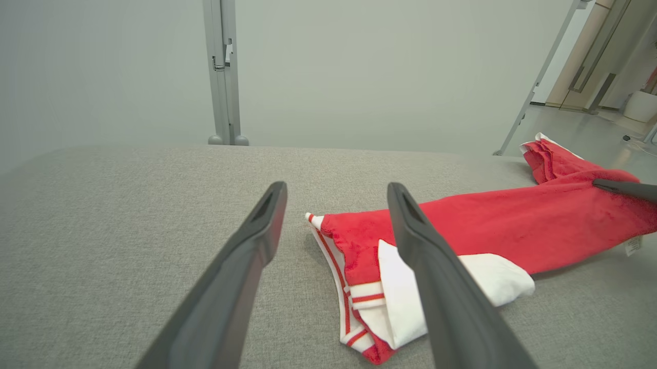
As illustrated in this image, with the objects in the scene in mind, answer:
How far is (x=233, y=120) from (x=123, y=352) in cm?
60.1

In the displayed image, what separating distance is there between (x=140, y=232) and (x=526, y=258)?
0.373m

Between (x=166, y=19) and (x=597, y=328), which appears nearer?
(x=597, y=328)

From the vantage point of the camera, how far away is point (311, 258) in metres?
0.228

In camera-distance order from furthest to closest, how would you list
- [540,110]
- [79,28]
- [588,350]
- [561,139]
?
[540,110], [561,139], [79,28], [588,350]

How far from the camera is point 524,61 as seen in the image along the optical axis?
763 mm

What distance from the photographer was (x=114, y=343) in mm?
153

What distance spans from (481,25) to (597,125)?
3371mm

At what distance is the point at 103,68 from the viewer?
1.720 feet

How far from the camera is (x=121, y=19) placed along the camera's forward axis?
0.490m

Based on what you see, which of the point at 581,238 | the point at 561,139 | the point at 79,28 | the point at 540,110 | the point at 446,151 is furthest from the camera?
the point at 540,110

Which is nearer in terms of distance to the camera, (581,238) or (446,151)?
(581,238)

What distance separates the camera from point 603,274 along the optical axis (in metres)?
0.267

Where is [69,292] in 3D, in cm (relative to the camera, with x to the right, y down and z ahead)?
(-19.7, 8.7, 17.4)

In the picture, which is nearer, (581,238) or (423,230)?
(423,230)

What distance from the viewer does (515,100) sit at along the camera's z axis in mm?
832

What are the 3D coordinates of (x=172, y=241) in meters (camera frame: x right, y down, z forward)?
(-0.145, 0.059, 0.222)

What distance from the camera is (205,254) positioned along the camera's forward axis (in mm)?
215

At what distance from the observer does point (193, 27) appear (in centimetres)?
53.1

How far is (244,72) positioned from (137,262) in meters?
0.541

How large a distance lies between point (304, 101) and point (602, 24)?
3.986 metres

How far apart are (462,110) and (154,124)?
35.45 inches

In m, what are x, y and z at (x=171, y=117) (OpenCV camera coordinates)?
(-0.403, -0.151, 0.613)
